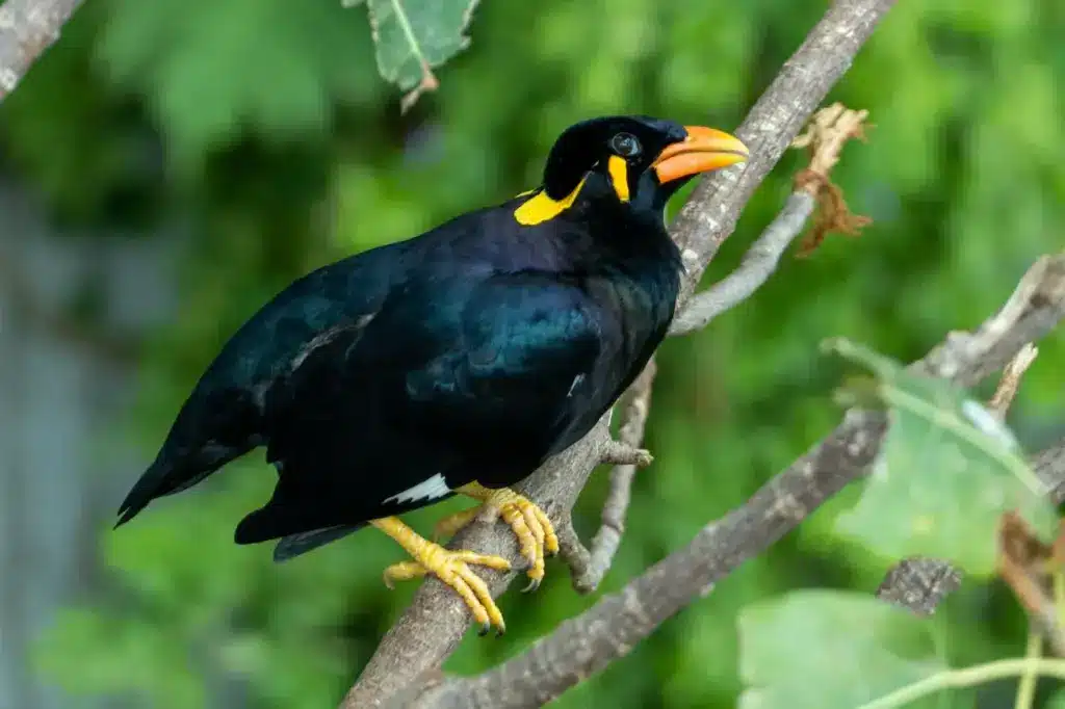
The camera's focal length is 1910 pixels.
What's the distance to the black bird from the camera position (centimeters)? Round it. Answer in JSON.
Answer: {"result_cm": 68}
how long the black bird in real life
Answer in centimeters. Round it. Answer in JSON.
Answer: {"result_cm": 26}
